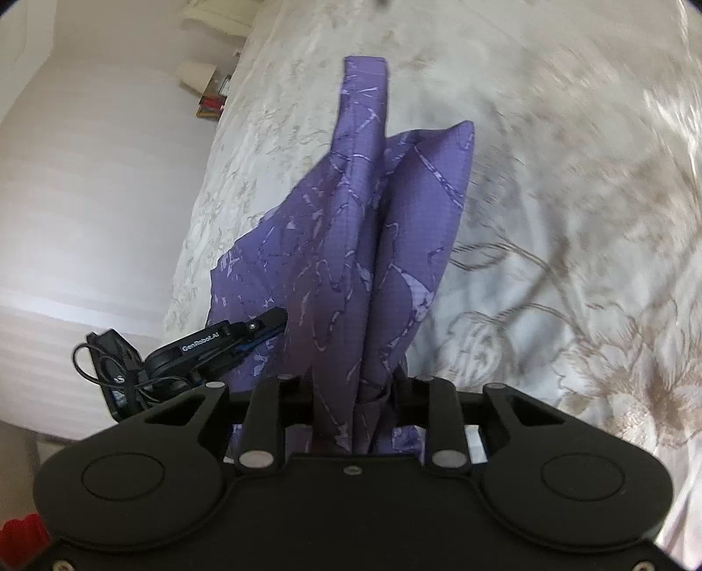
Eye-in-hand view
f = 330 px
What depth would a depth sensor at the camera report for the pale wall located at 88,175?
1: 192.7 cm 2: 119.7 cm
2: 119.7 cm

Judging from the image, how far is the spot at 166,51 from the pale wall located at 88,175?
1: 87.8 cm 2: 139.3 cm
1: 87.8 cm

Give the depth of the cover located at 570,219 relative to the camera.
1: 10.4 cm 2: 18.7 cm
1: 10.4 cm

Which is at less depth: the spot at 123,115 or the spot at 488,64?
1: the spot at 488,64 2: the spot at 123,115
1: the spot at 488,64

camera to the spot at 474,69 distance pls
1: 7.8 cm 2: 16.0 cm 3: 32.6 cm
2: 16.0 cm

